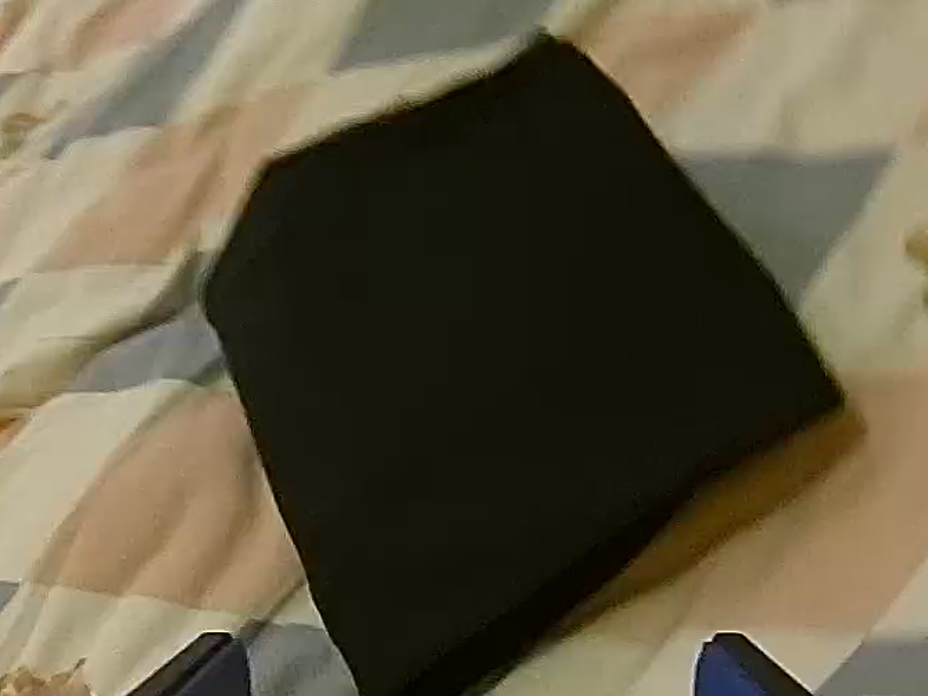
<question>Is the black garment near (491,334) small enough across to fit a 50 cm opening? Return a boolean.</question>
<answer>True</answer>
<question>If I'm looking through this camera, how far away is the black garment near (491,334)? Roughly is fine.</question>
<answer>About 18 in.</answer>
